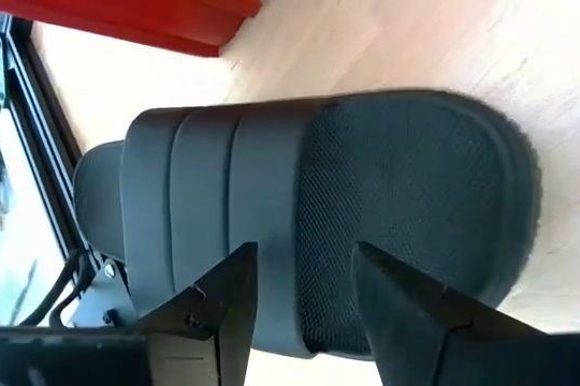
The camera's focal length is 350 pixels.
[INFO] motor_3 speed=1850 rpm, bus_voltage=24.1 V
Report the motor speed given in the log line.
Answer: 1850 rpm
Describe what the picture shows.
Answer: A black slide sandal lies on a light wooden surface in front of a gripper's dark fingers, with part of a red object at the top edge.
Does the ribbed strap @ (206, 183) appear on the right-hand side relative to the gripper? Return a boolean.
Answer: False
If the hand keeps moving straight where it points, how far until the fingertips are level with the ribbed strap @ (206, 183)? Roughly is fine. Spell it out.
Answer: Two centimetres.
If the gripper were to line up with the meshed footbed @ (410, 171), would it shift left or right?
Answer: Right.
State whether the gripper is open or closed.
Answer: The gripper is open.
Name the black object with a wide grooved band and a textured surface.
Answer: A slide sandal
